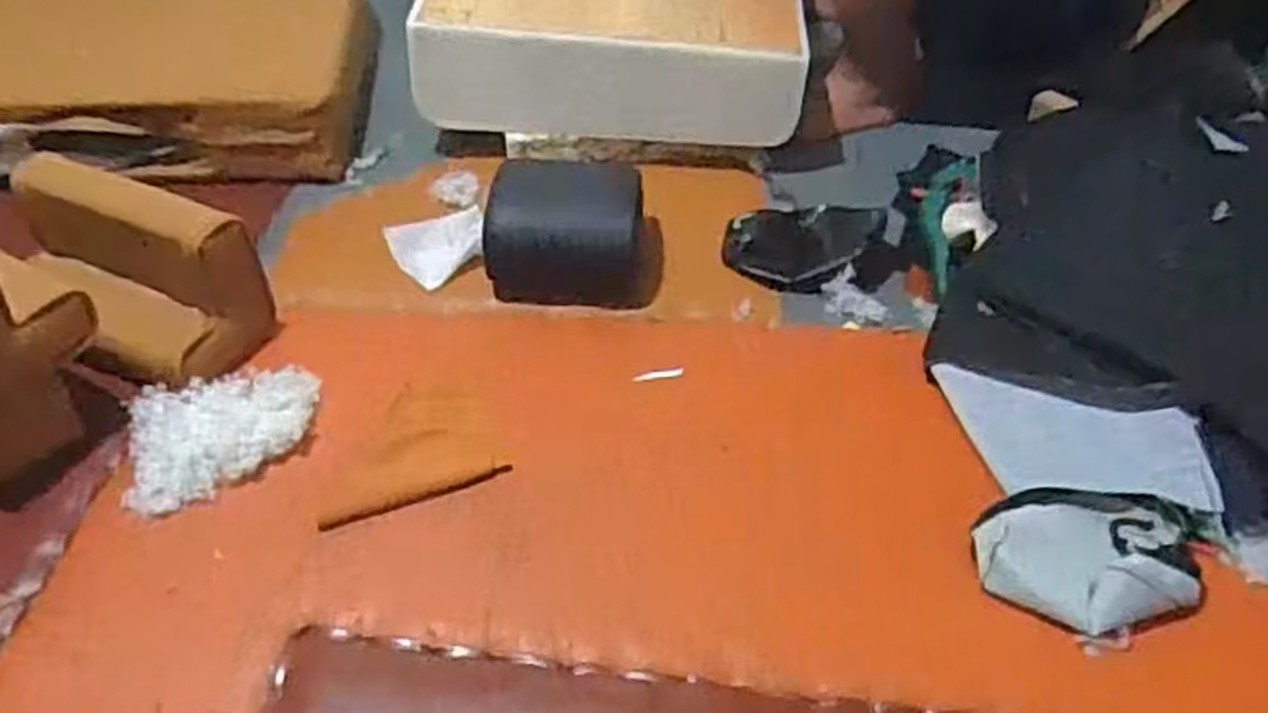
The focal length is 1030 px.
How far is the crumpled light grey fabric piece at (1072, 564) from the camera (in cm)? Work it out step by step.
Endpoints: (974, 564), (1199, 564)
True size ≈ 21.5 cm
Size in pixels = 1199 - 974 = 225 px
Distance from the camera = focal length * true size / size in pixels = 1030 * 21.5 / 225 = 98.4 cm
